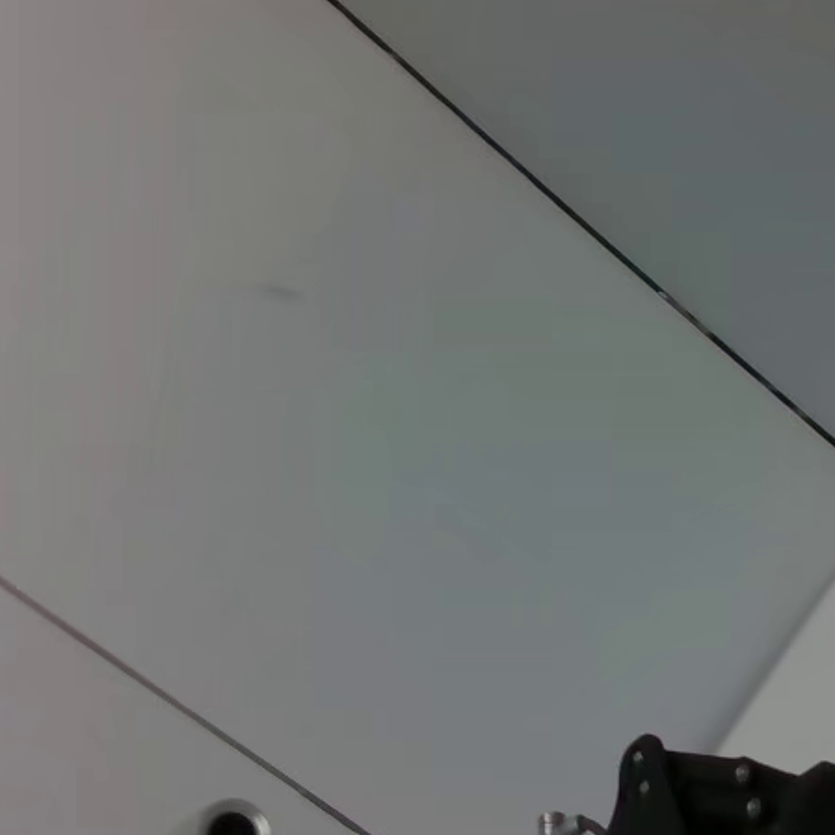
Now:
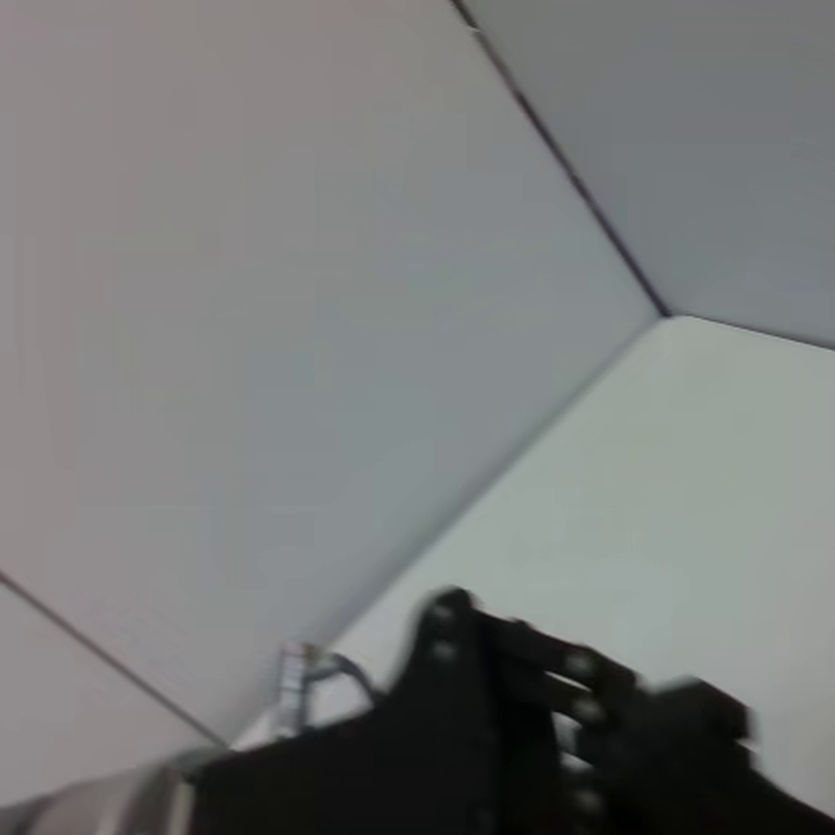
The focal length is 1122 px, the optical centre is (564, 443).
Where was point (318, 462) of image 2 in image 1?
[603, 691]
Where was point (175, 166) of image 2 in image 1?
[449, 459]
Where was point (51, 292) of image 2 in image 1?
[368, 580]
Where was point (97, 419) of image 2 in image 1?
[415, 680]
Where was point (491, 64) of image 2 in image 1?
[691, 319]
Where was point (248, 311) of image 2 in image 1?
[523, 566]
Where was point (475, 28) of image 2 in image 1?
[671, 295]
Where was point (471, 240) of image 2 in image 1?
[702, 469]
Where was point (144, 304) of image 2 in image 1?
[439, 576]
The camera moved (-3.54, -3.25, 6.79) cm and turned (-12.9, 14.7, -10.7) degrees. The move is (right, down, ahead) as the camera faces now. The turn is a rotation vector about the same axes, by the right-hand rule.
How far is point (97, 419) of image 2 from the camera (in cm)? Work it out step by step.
Same point in image 1: (415, 680)
Lens distortion: small
Without the rotation = (415, 680) rotated by (12.9, -14.7, 10.7) degrees = (90, 370)
Disparity in y = 370 - 419 = -49 px
Pixels from centre = 370 - 443 = -73 px
Depth = (focal length * move down - pixels from centre * move ahead) / disparity = (1122 * (-3.25) - (-73) * 6.79) / (-49) = (-3646.5 - (-495.67)) / (-49) = -3150.83 / (-49) = 64.3 cm
